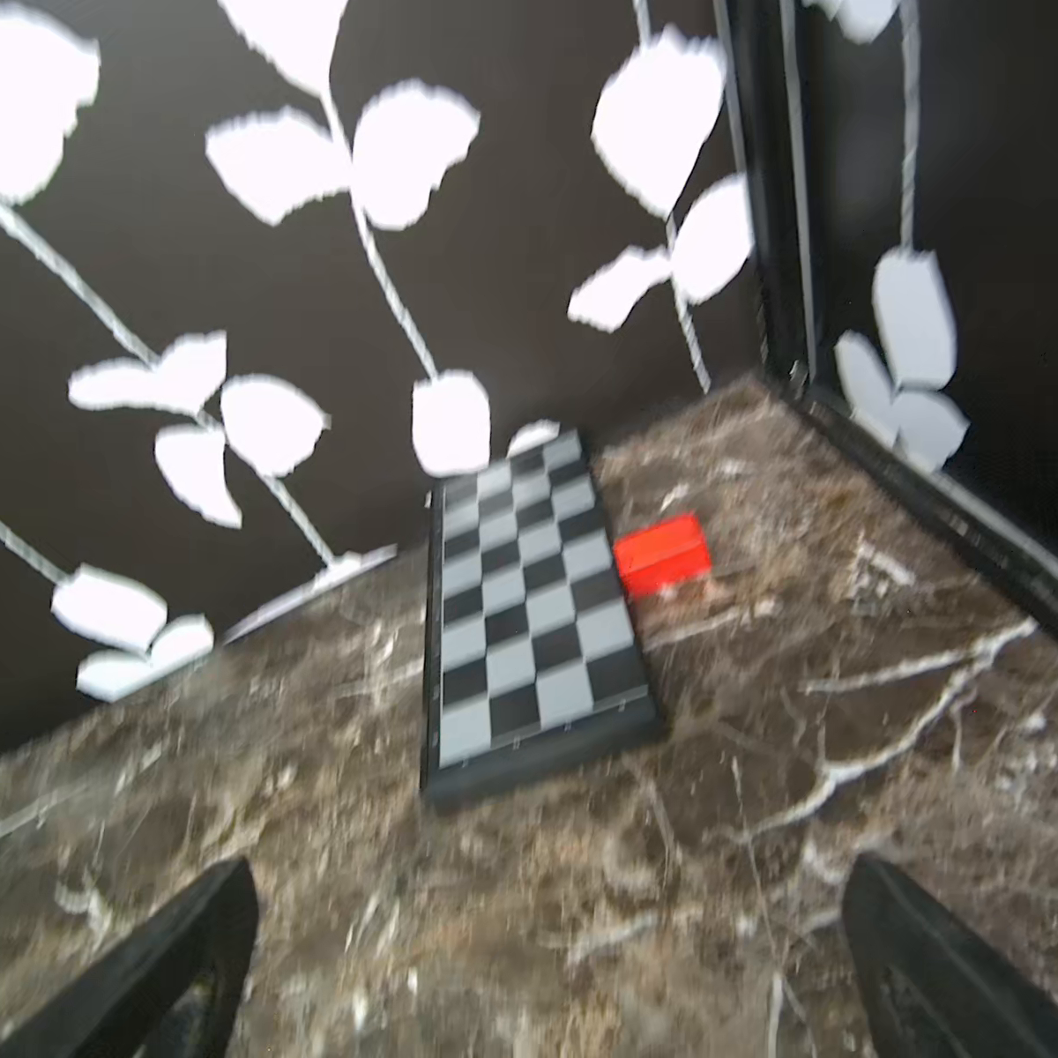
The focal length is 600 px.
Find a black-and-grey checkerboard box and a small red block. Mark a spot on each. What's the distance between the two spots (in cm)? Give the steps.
Black-and-grey checkerboard box: pixel (540, 699), depth ~ 35.1 cm
Small red block: pixel (658, 556), depth ~ 39.0 cm
Gap in the image plane ~ 10.9 cm
Depth gap = 39.0 - 35.1 = 3.9 cm
Straight-line distance = sqrt(gap in the image plane**2 + depth gap**2) = sqrt(10.9**2 + 3.9**2) = 11.6 cm
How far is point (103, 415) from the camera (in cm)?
46.1
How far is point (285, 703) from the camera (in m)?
0.48
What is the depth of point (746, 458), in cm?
45.9
